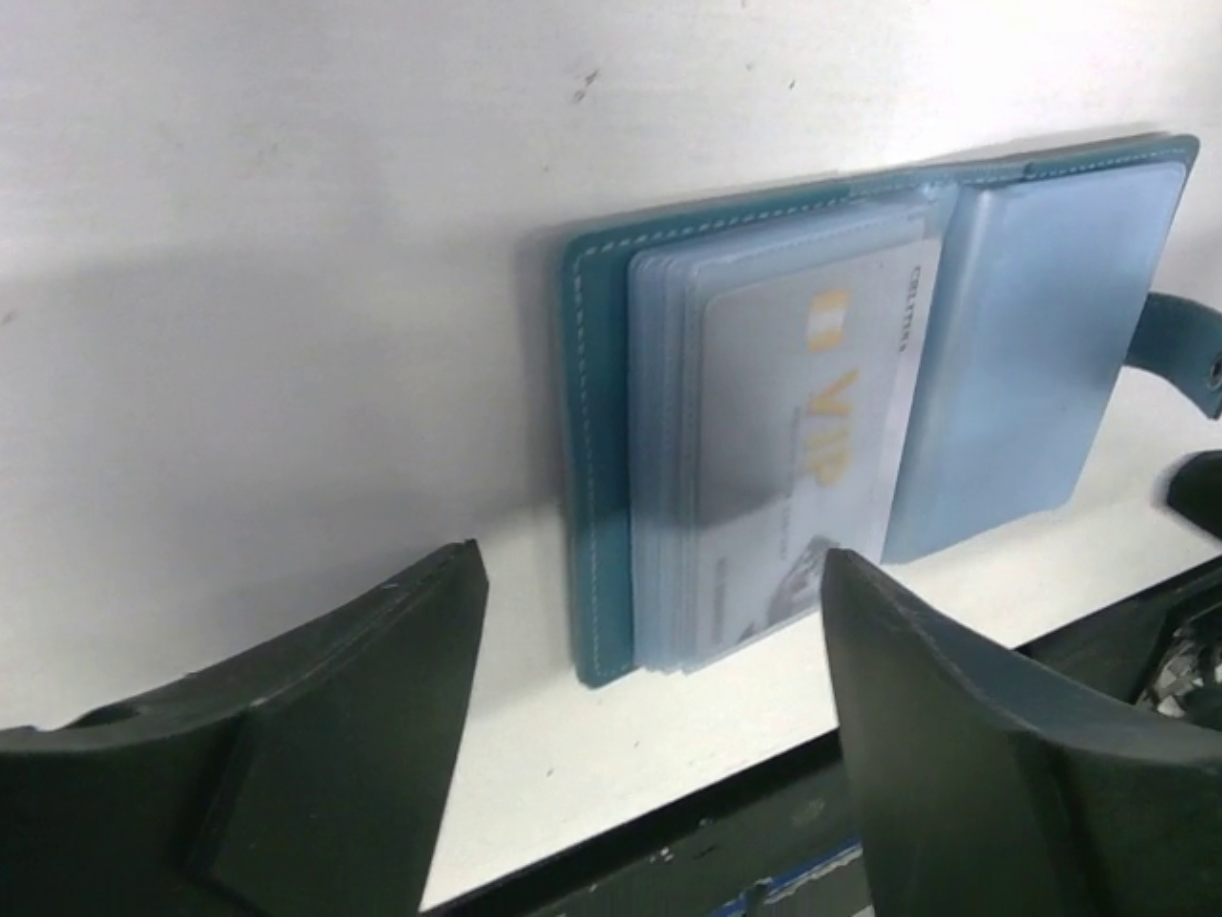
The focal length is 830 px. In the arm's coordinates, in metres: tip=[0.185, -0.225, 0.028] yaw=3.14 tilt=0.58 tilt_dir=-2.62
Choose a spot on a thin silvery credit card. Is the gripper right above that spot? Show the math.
Thin silvery credit card: pixel (814, 335)
Spot straight below the gripper: (631, 530)
Gap right in the picture ~ 0.037 m
Gap up in the picture ~ 0.032 m
Picture right, in the arm's axes = (cos(yaw), sin(yaw)) = (cos(3.14), sin(3.14)) = (-1.000, 0.002)
Picture up, in the arm's axes = (-sin(yaw), cos(yaw)) = (-0.002, -1.000)
Move = gap right * picture right + gap up * picture up = 0.037 * (-1.000, 0.002) + 0.032 * (-0.002, -1.000) = (-0.037, -0.032) m
Target = tip + move = (0.185, -0.225) + (-0.037, -0.032) = (0.148, -0.257) m
Distance to move = sqrt((-0.037)**2 + (-0.032)**2) = 0.049 m
Lined up (within 0.02 m)? 0.049 >= 0.02, so no
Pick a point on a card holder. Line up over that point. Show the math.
Card holder: pixel (1049, 220)
Spot straight below the gripper: (631, 530)
Gap right in the picture ~ 0.096 m
Gap up in the picture ~ 0.043 m
Picture right, in the arm's axes = (cos(yaw), sin(yaw)) = (cos(3.14), sin(3.14)) = (-1.000, 0.002)
Picture up, in the arm's axes = (-sin(yaw), cos(yaw)) = (-0.002, -1.000)
Move = gap right * picture right + gap up * picture up = 0.096 * (-1.000, 0.002) + 0.043 * (-0.002, -1.000) = (-0.096, -0.043) m
Target = tip + move = (0.185, -0.225) + (-0.096, -0.043) = (0.089, -0.268) m
Distance to move = sqrt((-0.096)**2 + (-0.043)**2) = 0.105 m
Lined up already (within 0.02 m)? 0.105 >= 0.02, so no
